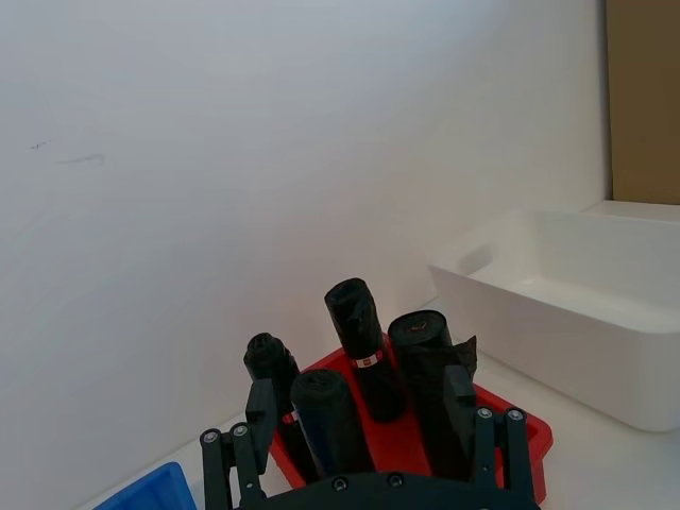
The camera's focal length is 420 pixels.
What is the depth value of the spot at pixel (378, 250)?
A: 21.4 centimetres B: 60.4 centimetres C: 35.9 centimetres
B
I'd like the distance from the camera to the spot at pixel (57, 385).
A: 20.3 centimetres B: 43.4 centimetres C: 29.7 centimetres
B
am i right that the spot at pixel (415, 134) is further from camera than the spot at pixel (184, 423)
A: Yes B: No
A
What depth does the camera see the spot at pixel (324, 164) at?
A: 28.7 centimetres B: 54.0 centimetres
B
